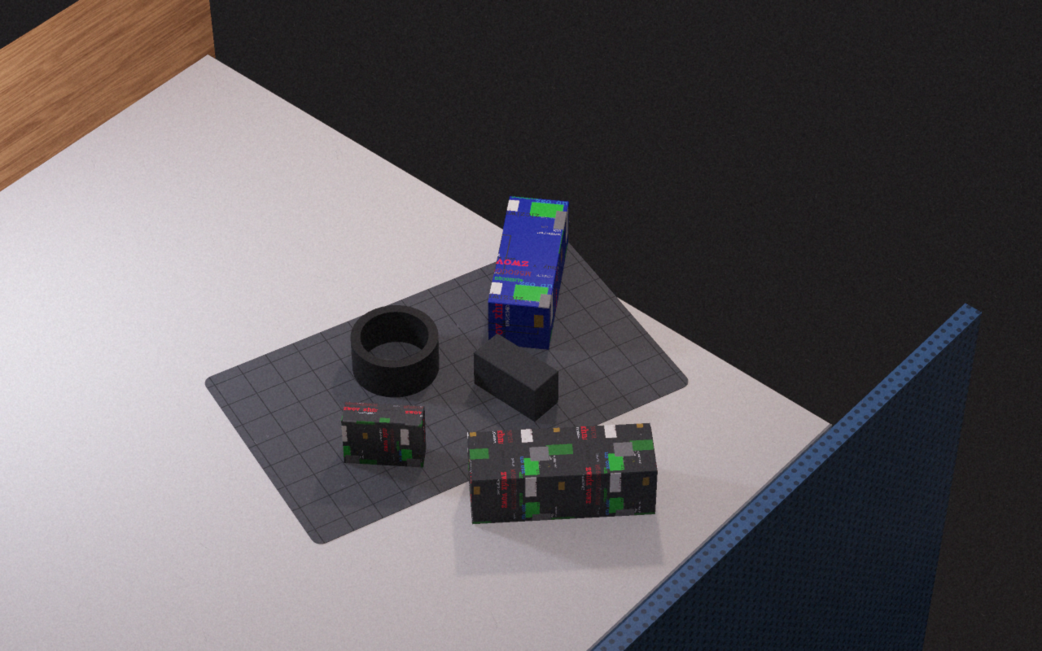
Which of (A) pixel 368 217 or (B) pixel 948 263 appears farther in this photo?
(B) pixel 948 263

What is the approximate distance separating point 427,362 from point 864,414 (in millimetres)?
565

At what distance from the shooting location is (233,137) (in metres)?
3.183

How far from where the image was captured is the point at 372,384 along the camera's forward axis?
2.864 metres

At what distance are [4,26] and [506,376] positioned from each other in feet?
6.496

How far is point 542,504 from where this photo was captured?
8.936 ft

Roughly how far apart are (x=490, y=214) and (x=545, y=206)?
3.850 ft

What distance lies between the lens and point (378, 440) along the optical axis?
277.0 cm

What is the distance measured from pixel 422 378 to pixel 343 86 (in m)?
1.605

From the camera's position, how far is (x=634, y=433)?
273.7 cm

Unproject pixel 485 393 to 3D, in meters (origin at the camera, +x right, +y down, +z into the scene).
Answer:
(-0.039, 0.075, 2.874)

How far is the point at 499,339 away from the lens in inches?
112.67

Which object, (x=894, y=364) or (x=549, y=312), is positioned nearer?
(x=549, y=312)

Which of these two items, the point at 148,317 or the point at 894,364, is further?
the point at 894,364

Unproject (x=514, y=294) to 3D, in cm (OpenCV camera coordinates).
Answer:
(-0.7, -3.5, 288.9)

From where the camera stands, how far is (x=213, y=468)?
110.10 inches

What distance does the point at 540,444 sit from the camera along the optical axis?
107.31 inches
